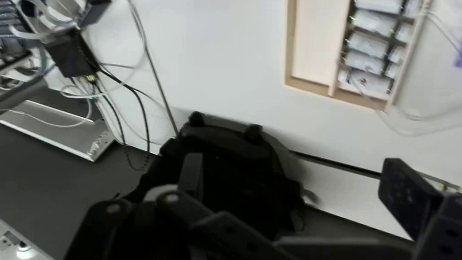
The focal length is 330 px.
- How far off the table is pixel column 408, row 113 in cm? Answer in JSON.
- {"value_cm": 0.0}
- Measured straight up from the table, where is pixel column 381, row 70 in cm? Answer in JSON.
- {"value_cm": 2.4}
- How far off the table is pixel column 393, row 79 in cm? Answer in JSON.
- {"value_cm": 2.1}
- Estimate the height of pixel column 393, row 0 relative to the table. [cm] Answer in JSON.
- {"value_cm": 2.6}
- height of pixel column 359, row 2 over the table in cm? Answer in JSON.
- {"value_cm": 2.7}
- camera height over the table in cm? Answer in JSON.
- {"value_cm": 47.4}
